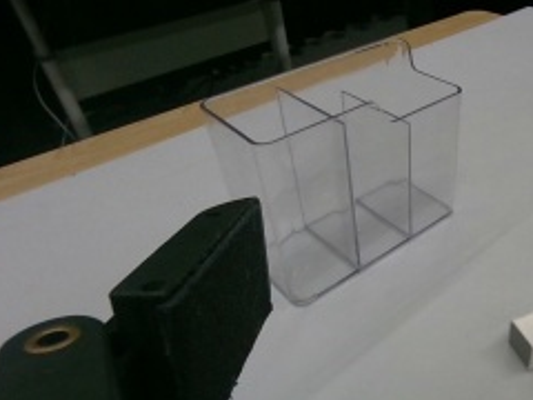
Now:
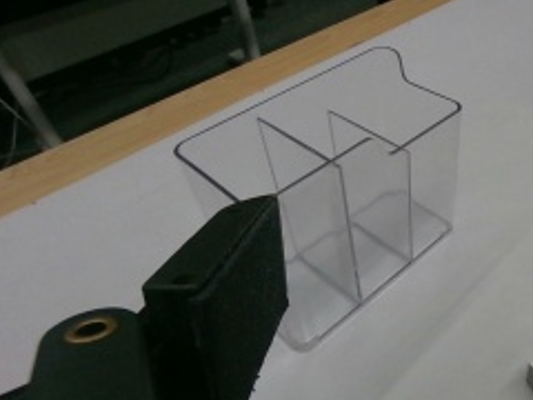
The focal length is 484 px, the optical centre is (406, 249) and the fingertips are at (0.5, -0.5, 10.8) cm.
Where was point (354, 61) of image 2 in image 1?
[368, 51]
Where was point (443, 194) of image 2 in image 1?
[445, 184]
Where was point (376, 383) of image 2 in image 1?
[366, 337]
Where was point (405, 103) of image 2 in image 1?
[410, 86]
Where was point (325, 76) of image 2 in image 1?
[341, 61]
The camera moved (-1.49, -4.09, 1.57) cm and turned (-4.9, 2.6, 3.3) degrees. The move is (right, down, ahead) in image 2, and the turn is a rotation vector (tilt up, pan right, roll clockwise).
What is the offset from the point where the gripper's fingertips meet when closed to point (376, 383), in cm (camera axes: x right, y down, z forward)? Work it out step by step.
Match in image 1: (366, 337)
Lens distortion: small
Corrected for the turn = (366, 337) rotated by (4.9, -2.6, -3.3) degrees = (348, 298)
Disparity in y = 298 - 383 = -85 px
Pixels from centre = 298 - 249 = 49 px
Depth = (focal length * move down - pixels from centre * move ahead) / disparity = (484 * (-4.09) - 49 * 1.57) / (-85) = (-1979.56 - 76.93) / (-85) = -2056.49 / (-85) = 24.2 cm
Right of the camera = (x - centre x) * depth / focal length = (376 - 406) * 24.2 / 484 = -1.5 cm
Down from the camera = (y - centre y) * depth / focal length = (383 - 249) * 24.2 / 484 = 6.7 cm
Offset = (right, down, depth) - fingertips = (-1.5, 6.7, 24.2) - (0.5, -0.5, 10.8) = (-2.0, 7.2, 13.4) cm
Between the fingers? no
